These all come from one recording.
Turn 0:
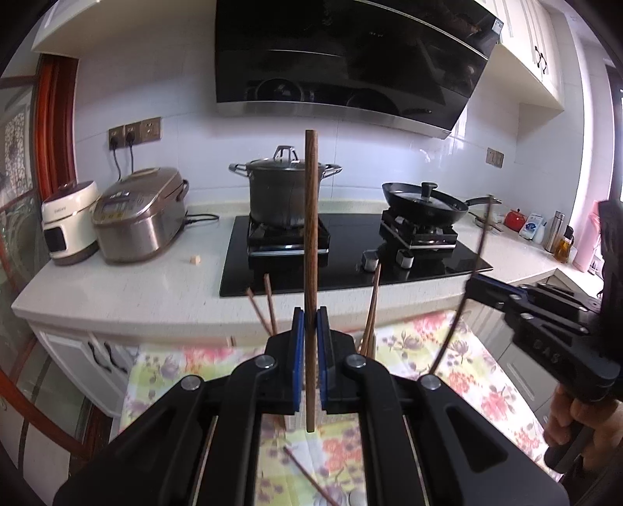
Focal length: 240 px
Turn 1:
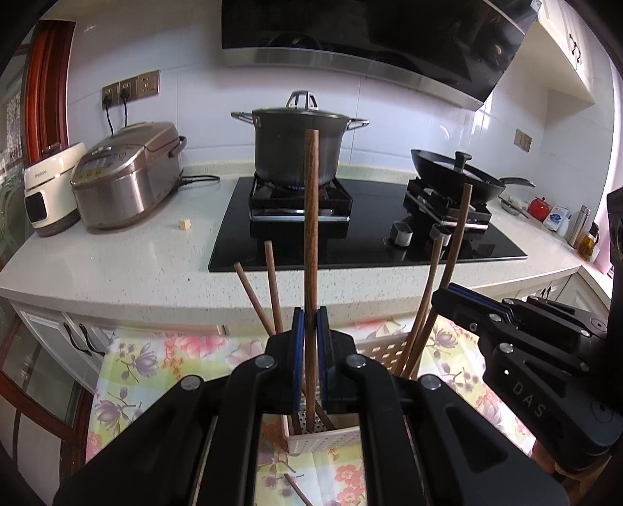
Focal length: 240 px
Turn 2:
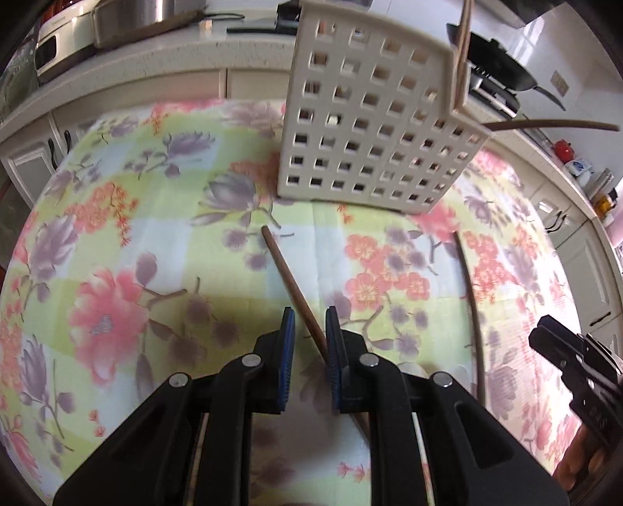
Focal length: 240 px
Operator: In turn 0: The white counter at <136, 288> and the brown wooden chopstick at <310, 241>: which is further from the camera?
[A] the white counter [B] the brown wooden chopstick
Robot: [A] the white counter
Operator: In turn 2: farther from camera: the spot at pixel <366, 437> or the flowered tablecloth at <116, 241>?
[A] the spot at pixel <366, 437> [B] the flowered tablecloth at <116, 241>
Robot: [B] the flowered tablecloth at <116, 241>
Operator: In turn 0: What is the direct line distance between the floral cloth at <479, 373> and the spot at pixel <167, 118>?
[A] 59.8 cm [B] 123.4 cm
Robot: [B] 123.4 cm
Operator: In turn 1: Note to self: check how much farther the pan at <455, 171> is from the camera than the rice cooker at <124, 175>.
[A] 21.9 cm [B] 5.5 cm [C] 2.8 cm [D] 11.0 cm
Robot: [D] 11.0 cm
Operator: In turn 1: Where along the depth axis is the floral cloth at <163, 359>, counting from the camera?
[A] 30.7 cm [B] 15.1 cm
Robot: [A] 30.7 cm
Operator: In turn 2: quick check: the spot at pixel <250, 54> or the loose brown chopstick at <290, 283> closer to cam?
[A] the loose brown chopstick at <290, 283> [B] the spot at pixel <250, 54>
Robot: [A] the loose brown chopstick at <290, 283>
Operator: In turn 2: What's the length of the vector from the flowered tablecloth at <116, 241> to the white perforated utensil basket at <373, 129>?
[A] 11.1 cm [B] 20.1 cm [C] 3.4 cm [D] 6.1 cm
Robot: [B] 20.1 cm
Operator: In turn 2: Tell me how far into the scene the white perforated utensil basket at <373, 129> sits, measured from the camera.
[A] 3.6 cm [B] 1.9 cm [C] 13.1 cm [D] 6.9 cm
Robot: [C] 13.1 cm
